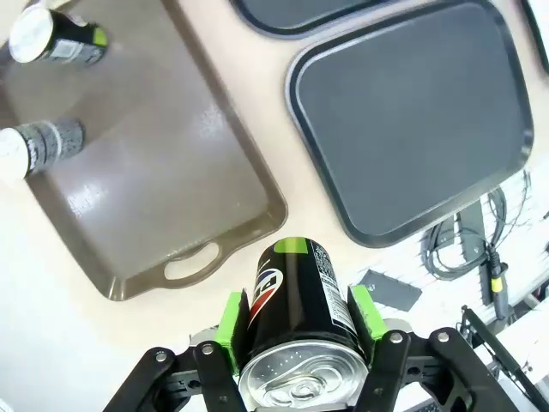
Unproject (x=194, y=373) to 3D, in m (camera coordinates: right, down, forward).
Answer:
(-0.029, 0.059, 0.100)

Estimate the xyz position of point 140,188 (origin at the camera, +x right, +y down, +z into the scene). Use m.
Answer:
(-0.163, -0.026, 0.353)

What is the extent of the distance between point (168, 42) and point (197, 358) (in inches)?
12.51

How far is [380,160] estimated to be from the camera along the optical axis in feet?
1.181

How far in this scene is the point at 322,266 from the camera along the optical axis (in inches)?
6.29

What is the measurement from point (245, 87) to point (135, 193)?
7.17 inches

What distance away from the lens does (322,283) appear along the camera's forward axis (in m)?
0.143

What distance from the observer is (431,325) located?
2.242 ft

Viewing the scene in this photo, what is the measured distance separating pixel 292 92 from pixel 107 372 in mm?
597

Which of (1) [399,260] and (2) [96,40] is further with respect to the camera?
(1) [399,260]

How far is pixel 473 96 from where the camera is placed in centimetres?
33.3

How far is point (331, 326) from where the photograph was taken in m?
0.113

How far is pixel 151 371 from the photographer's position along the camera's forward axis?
97 mm

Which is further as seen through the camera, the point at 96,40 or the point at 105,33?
the point at 105,33

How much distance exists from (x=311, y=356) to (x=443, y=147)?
35.3 centimetres

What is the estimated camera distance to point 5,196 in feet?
1.121

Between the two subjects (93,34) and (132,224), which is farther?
(132,224)
